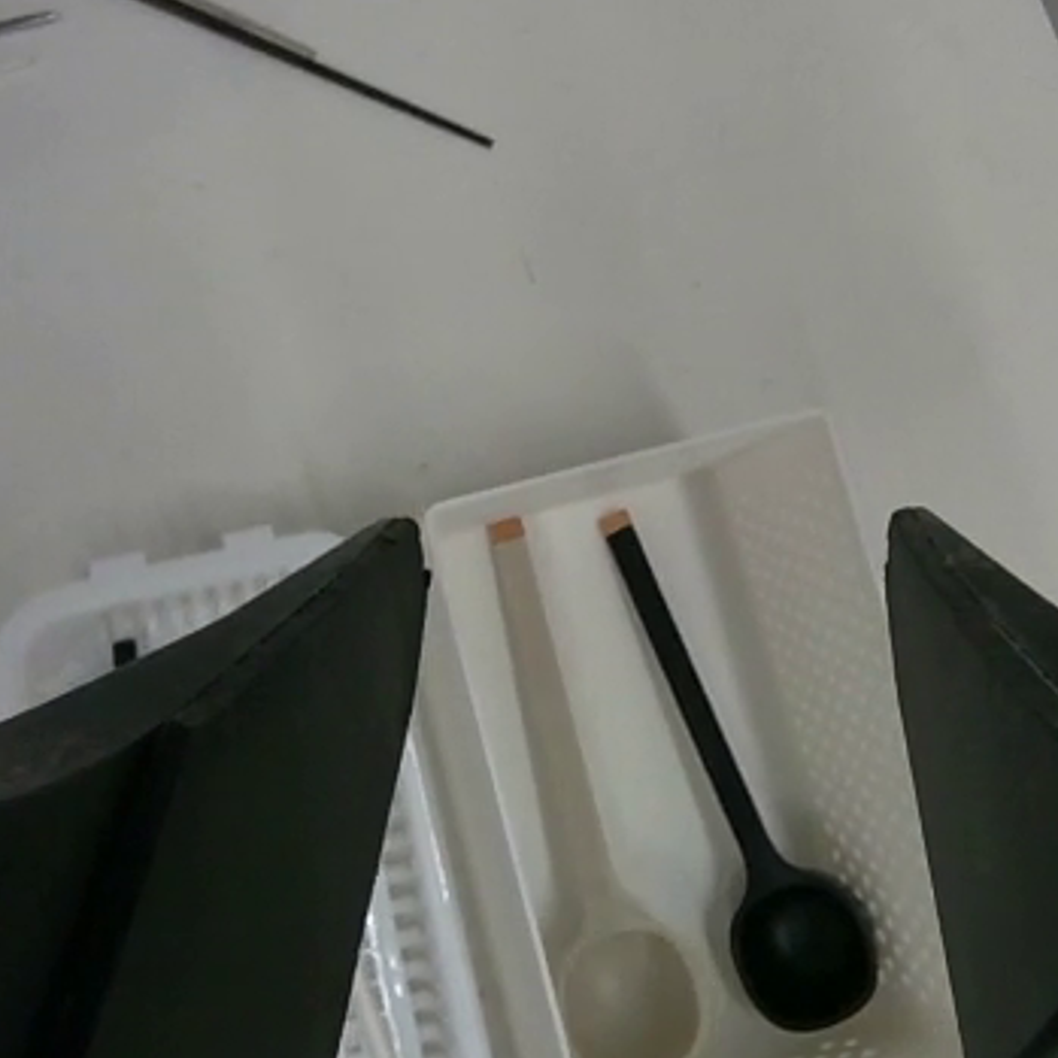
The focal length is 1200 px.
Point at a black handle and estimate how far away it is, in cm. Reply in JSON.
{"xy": [647, 598], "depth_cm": 40.8}
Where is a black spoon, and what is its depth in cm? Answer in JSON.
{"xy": [801, 938], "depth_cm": 38.3}
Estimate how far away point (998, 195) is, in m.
0.509
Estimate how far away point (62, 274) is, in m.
0.380
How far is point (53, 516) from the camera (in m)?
0.363
